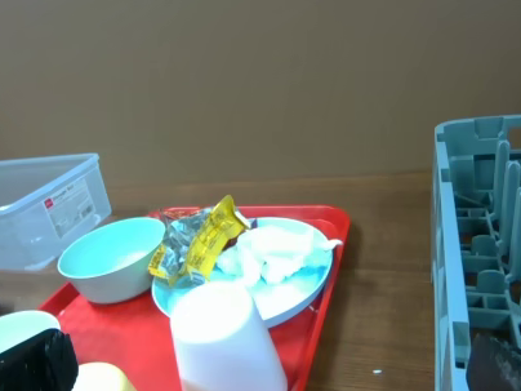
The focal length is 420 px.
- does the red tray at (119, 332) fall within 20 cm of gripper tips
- no
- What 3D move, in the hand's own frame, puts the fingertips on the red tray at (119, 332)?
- left by 14.4 cm, down by 21.0 cm, forward by 23.5 cm
